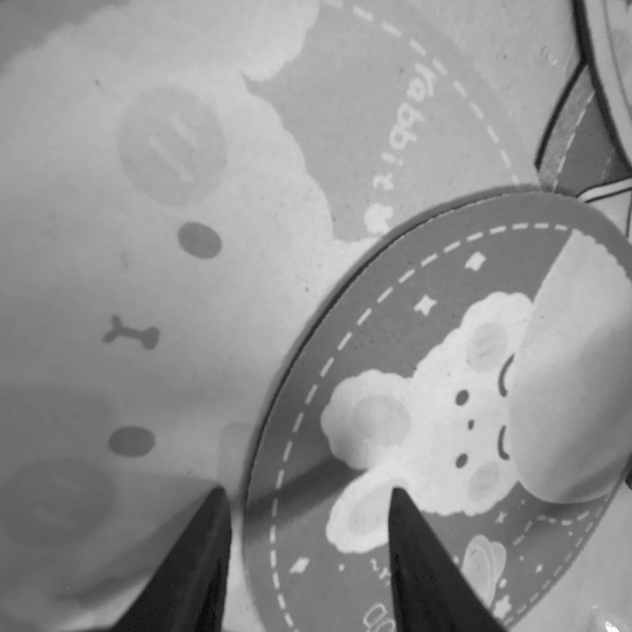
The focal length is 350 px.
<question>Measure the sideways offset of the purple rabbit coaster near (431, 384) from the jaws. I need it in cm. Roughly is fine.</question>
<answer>Right 3 centimetres</answer>
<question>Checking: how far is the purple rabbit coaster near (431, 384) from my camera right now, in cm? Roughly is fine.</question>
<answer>11 centimetres</answer>
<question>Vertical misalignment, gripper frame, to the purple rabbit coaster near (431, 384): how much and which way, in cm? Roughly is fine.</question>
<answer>Up 2 centimetres</answer>
